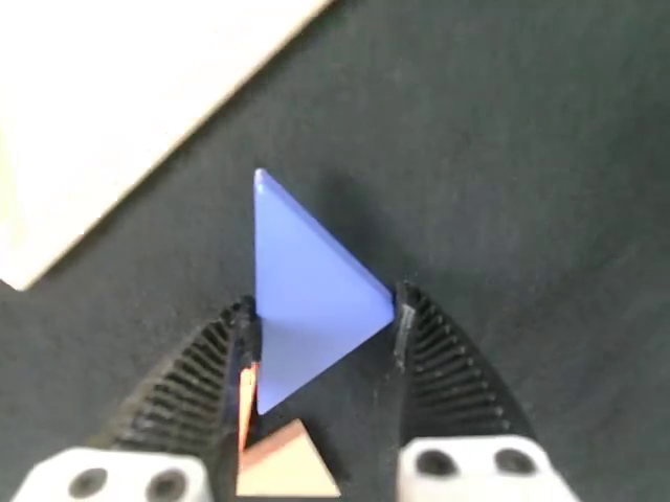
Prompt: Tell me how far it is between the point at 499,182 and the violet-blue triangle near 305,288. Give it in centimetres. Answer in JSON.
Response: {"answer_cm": 5.8}

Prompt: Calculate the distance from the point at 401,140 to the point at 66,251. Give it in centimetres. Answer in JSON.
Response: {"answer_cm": 9.7}

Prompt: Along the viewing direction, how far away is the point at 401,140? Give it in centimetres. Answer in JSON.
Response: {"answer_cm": 12.1}

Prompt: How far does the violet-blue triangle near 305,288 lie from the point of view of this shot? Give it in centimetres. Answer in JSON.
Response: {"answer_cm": 12.3}

